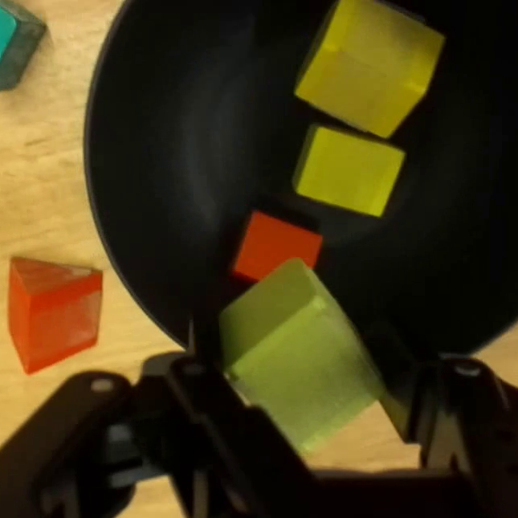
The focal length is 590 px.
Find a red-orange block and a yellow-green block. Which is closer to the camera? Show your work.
Red-orange block: at (52, 290), depth ≈ 25.9 cm
Yellow-green block: at (302, 372), depth ≈ 14.8 cm
Compare the depths: 14.8 < 25.9
Closer to the camera: yellow-green block
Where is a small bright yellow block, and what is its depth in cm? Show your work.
Position in the image: (370, 67)
Endpoints: (316, 38), (424, 93)
Apparent size = √((424 − 316)² + (93 − 38)²) = 121 px
Actual size ≈ 4.2 cm
Depth = focal length × actual size / apparent size = 590 × 4.2 / 121 = 20.5 cm
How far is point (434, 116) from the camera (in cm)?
24.1
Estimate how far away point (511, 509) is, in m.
0.08
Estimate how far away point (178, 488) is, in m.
0.12
